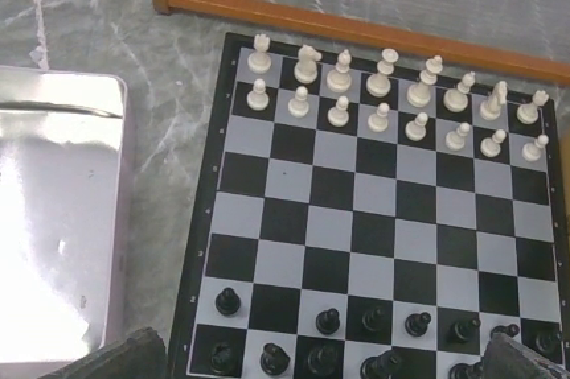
The image puts the board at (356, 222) at a depth of 40.6 centimeters.
The Euclidean distance from the gripper fingertips to the shiny metal tray at (1, 268) is 29.7 centimeters.
The left/right displacement of the black pawn at (274, 358) relative to the tool tip is 3.7 centimeters left.
From the lens, the black pawn at (274, 358) is about 34.3 centimeters away.
Measured left/right from the fingertips, the board sits 1.2 centimeters right.
